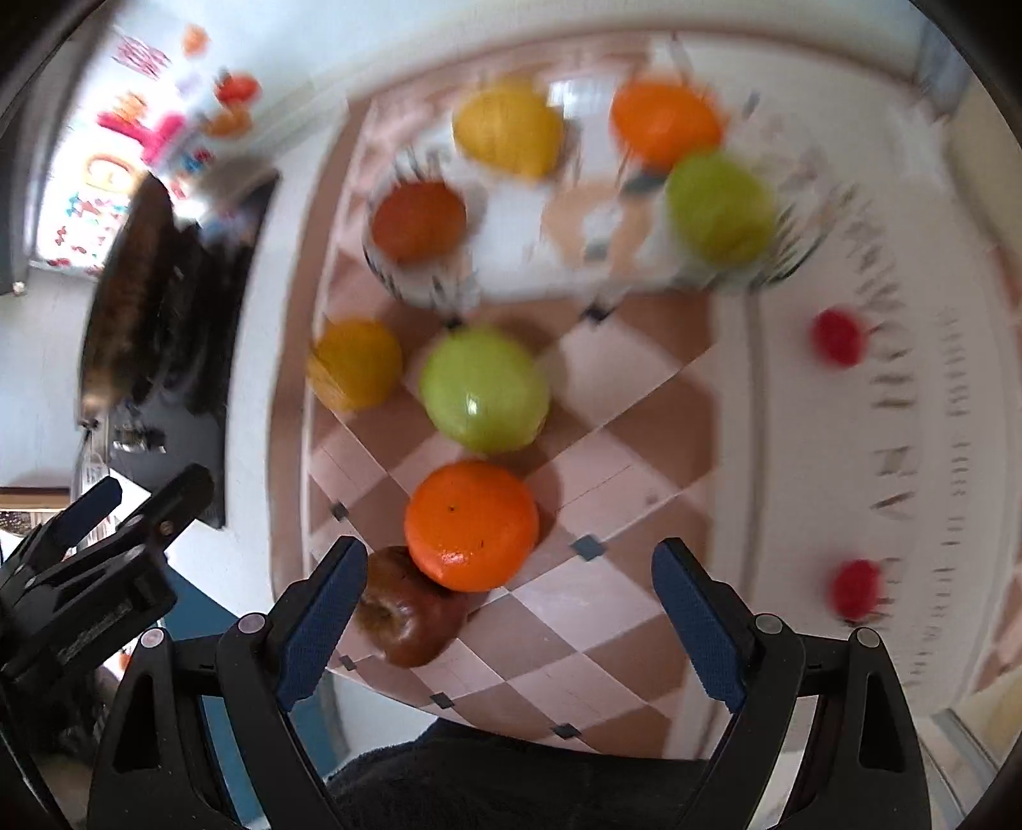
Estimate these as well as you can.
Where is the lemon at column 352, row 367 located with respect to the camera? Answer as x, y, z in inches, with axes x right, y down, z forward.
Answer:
(-3.2, -1.4, 7.6)
